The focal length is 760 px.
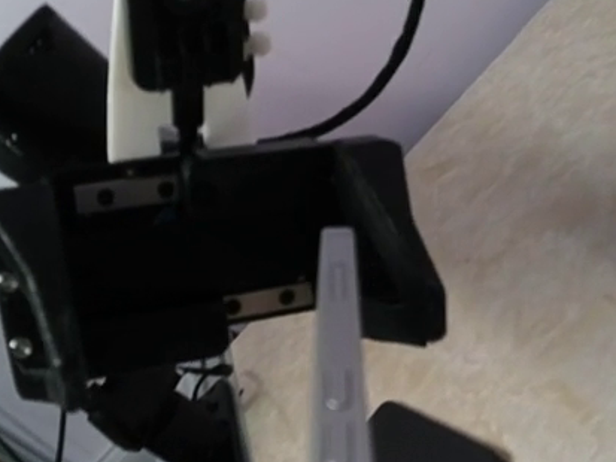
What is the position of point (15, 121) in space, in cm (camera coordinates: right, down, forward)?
(-11.6, -4.3, 29.0)

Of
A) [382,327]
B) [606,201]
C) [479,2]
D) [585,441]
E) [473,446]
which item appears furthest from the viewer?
[479,2]

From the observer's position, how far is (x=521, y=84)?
2.410ft

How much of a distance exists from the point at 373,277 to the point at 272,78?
0.627 m

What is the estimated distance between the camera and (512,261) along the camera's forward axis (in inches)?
21.79

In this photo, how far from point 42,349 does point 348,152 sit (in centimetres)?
11.1

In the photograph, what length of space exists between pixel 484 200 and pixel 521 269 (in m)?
0.120

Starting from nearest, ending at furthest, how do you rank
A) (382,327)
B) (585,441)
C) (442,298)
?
(442,298) < (382,327) < (585,441)

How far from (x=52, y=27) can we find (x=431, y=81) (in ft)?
2.064

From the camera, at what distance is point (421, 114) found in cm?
87.3

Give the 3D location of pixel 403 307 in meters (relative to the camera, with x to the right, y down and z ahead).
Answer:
(0.026, 0.021, 0.203)

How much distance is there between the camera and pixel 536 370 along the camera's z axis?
45.9 cm

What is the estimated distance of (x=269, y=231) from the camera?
0.830 feet

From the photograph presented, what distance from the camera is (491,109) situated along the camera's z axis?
0.748 m

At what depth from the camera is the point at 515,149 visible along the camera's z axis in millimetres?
658

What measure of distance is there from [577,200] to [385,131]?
0.365 meters

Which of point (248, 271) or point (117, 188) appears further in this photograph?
point (248, 271)

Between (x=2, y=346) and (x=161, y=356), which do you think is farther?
(x=2, y=346)

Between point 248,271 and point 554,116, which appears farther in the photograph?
point 554,116

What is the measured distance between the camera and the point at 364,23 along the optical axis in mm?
829

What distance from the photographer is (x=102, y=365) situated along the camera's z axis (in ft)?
0.784

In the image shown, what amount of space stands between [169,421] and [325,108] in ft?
1.271

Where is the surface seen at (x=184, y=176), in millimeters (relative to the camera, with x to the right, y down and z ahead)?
(-39, -17, 238)
